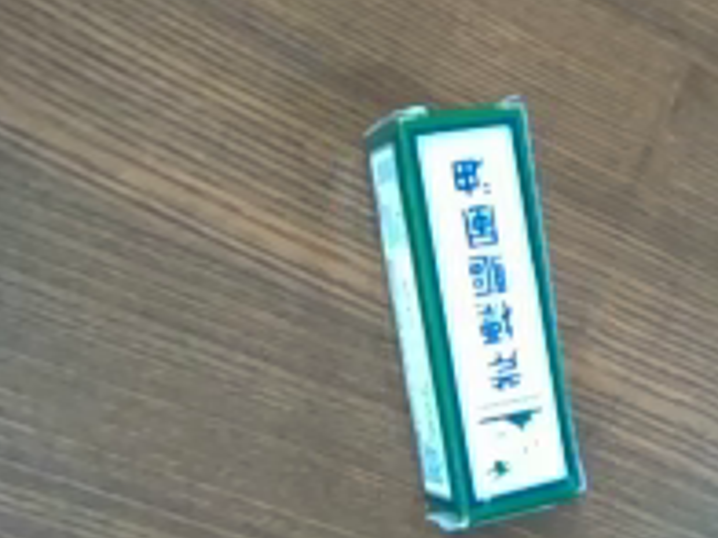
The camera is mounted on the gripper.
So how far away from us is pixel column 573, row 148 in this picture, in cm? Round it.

Looks like 31 centimetres.

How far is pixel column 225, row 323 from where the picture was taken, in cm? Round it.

Depth: 28 centimetres.

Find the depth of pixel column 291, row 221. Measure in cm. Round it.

Depth: 29 centimetres.

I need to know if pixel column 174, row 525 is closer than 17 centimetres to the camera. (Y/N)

N

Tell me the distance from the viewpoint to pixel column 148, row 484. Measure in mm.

276 millimetres or so.

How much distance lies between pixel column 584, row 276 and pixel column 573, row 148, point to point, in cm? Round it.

I'd say 3 centimetres.

